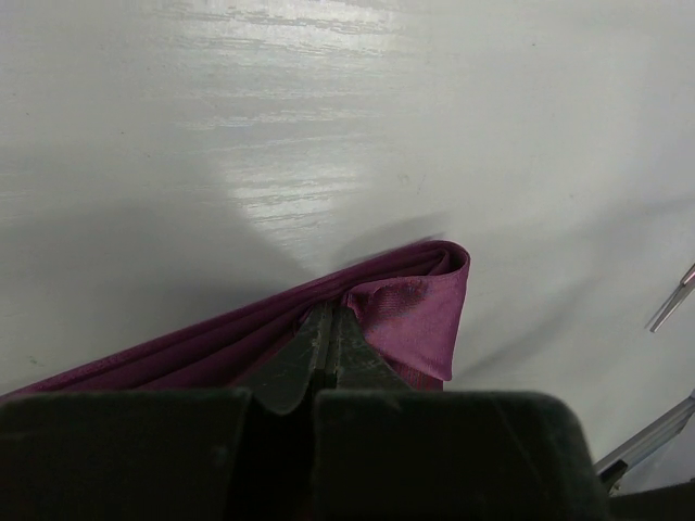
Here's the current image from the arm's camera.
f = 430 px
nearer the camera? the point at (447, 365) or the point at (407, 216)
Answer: The point at (407, 216).
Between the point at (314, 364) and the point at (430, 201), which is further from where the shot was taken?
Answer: The point at (430, 201).
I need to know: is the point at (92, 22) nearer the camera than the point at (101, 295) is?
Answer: Yep.
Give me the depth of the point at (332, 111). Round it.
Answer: 12 cm.
